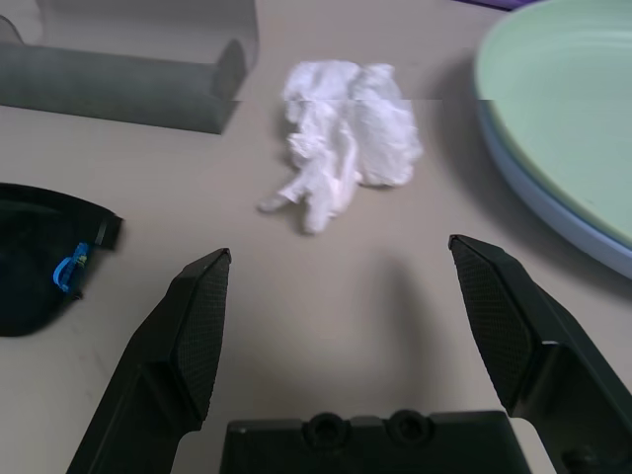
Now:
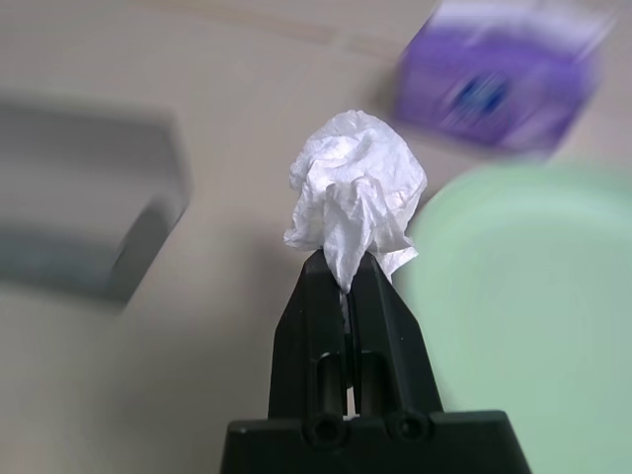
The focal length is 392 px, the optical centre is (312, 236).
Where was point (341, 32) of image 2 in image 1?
out of view
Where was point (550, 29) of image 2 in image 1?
out of view
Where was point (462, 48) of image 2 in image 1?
out of view
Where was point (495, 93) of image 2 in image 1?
out of view
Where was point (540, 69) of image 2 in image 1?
out of view
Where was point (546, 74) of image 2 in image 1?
out of view
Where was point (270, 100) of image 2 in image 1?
out of view
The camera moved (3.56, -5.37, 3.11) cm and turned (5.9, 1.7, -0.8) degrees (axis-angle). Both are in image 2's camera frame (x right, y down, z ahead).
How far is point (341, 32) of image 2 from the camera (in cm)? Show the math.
Match in image 1: out of view, so can't triangulate
Depth ≈ 38.2 cm
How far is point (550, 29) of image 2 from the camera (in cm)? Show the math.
Match in image 1: out of view, so can't triangulate
Depth ≈ 24.9 cm
